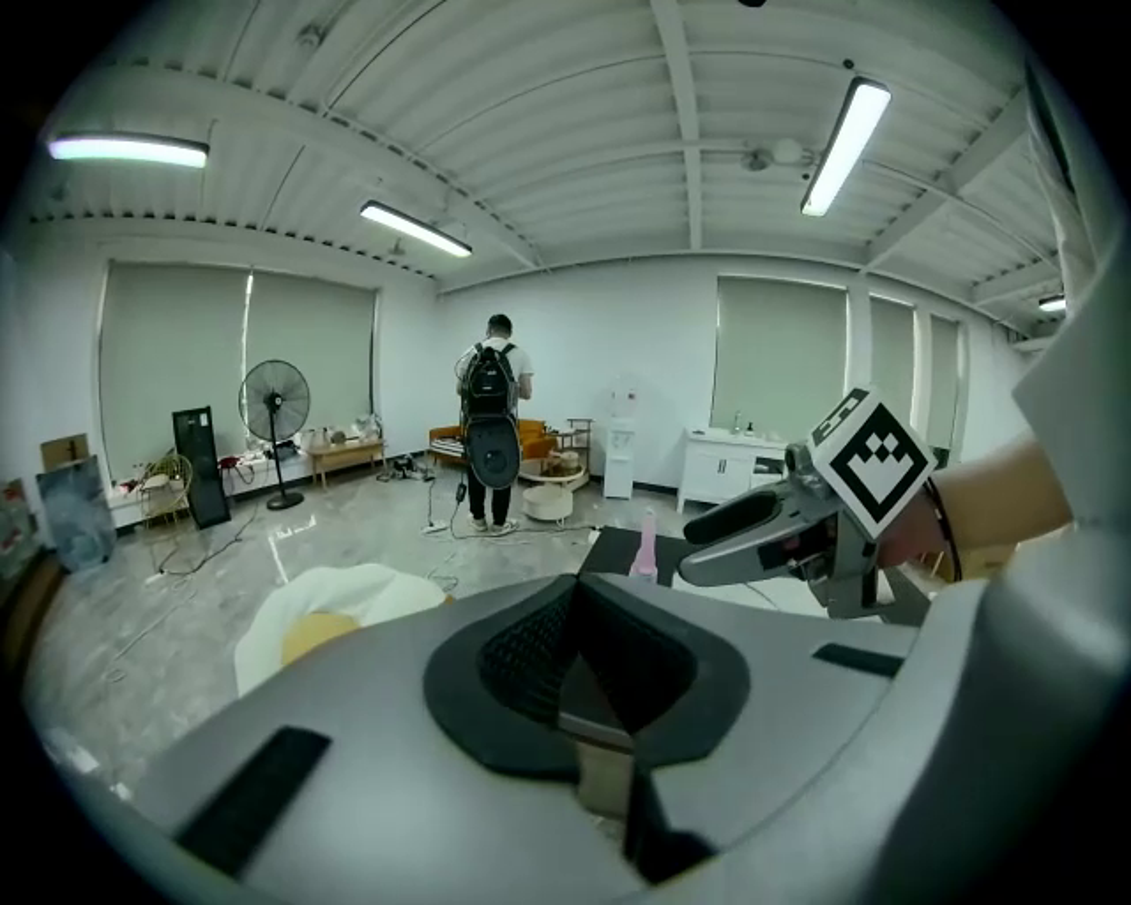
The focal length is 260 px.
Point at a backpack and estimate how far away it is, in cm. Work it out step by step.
Position in the image: (492, 379)
Edge pixels: (489, 347), (489, 414)
Span in pixels = 414 - 347 = 67 px
Actual span: about 38.3 cm
Distance = focal length * actual span / span in pixels = 260 * 38.3 / 67 = 148.6 cm
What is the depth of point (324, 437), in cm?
257.2
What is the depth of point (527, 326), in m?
3.321
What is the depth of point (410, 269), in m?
3.111
